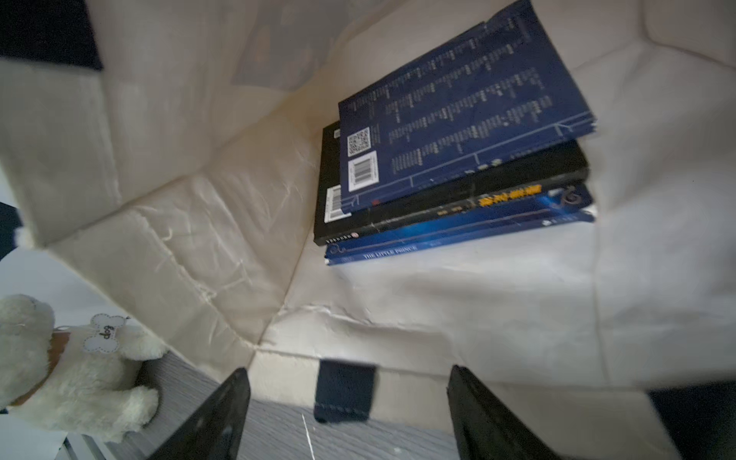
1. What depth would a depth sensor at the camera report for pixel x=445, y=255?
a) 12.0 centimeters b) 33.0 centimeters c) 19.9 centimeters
c
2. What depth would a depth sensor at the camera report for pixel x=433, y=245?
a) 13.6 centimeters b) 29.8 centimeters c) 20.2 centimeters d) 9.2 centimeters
c
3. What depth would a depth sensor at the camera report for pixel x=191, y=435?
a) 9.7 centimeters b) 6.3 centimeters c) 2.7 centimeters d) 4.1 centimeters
b
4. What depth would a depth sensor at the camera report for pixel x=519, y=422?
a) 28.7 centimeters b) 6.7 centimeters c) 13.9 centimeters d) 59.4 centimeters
b
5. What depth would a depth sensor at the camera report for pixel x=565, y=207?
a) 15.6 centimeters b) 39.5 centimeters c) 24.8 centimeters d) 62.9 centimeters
a
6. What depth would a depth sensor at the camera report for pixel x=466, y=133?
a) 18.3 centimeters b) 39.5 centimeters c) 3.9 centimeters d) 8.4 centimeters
a
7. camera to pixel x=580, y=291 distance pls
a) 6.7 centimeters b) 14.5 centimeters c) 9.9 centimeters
b
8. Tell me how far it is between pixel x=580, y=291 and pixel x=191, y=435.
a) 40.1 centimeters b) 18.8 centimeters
b
